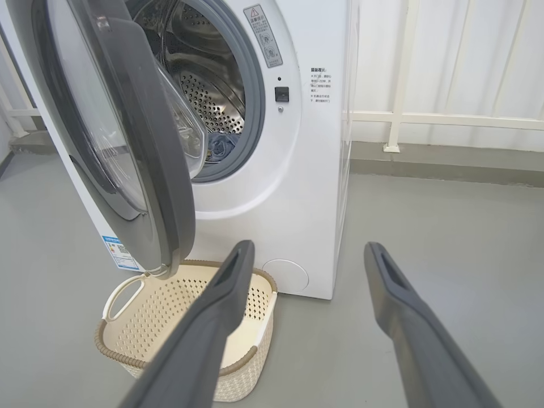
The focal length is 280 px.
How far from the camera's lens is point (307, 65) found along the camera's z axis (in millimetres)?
370

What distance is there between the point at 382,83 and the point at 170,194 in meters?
1.034

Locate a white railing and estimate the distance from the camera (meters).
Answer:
(505, 122), 0.935 meters

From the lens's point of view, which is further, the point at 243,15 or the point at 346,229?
the point at 346,229

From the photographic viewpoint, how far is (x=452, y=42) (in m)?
0.895

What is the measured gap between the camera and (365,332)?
0.527 metres

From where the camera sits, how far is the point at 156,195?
238mm

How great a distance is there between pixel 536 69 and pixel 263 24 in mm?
1082

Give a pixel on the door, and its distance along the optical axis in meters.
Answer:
(168, 170), 0.233 meters

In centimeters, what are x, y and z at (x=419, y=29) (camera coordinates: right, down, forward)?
(51.4, -61.1, 90.8)

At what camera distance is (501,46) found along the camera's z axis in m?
0.856

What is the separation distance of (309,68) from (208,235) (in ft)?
1.237

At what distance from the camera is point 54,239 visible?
3.079 ft

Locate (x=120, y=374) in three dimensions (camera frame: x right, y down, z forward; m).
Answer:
(-0.275, 0.310, 0.525)

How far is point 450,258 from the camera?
664 millimetres

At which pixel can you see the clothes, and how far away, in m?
(220, 145), 0.631 m

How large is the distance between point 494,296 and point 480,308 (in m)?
0.057

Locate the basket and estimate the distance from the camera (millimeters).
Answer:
(114, 351), 450 millimeters

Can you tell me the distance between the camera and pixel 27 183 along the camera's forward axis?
1386mm

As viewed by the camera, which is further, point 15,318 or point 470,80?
point 470,80

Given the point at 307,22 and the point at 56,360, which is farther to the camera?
the point at 56,360
